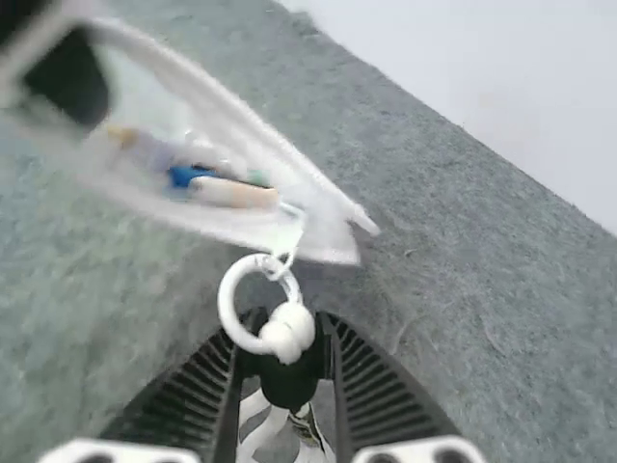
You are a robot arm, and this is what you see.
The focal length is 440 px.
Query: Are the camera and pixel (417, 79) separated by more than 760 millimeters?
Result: No.
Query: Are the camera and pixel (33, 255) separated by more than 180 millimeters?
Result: Yes.
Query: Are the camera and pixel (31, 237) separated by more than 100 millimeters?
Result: Yes.
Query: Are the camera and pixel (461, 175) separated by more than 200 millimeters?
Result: Yes.
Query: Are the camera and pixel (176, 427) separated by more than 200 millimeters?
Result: No.
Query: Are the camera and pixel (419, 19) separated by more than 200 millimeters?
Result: Yes.
